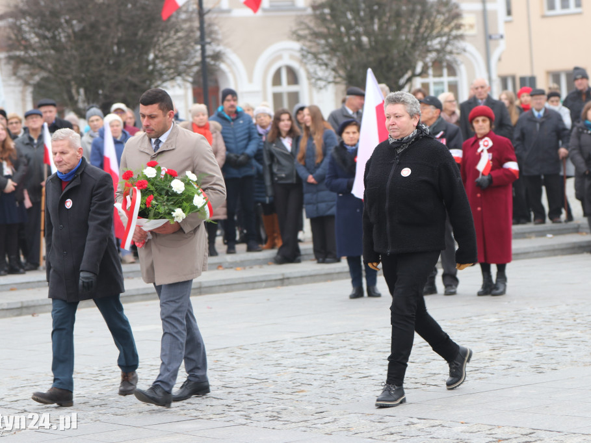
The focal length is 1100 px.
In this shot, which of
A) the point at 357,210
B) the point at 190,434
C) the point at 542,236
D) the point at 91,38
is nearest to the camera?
the point at 190,434

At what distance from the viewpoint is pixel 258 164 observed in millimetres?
16855

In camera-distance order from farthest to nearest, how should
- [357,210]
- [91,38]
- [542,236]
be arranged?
[91,38] > [542,236] > [357,210]

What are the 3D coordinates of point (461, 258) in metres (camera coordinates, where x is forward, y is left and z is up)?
(7.33, -1.11, -0.25)

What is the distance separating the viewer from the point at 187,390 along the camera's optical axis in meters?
7.45

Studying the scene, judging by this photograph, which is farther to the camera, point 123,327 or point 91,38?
point 91,38

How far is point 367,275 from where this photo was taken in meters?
12.6

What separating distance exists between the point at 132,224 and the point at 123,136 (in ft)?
28.9

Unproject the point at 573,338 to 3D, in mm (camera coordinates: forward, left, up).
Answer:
(9114, -2302, -965)

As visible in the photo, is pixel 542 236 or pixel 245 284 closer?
pixel 245 284

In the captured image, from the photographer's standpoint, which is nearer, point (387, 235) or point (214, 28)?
point (387, 235)

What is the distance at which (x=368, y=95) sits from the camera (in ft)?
41.3

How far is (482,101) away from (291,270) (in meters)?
4.82

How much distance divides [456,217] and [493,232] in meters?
4.89

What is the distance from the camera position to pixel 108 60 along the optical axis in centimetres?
2667

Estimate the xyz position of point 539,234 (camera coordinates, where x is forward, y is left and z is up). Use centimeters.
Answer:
(1843, -408, -22)

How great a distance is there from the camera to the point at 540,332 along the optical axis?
9.50m

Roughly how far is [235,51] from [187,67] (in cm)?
888

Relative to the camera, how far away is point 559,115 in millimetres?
18507

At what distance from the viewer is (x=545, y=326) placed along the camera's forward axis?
32.3ft

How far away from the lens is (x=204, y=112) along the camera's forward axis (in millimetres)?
15536

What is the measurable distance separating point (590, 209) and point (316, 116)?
445 cm

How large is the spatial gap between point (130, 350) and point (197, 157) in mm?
1454
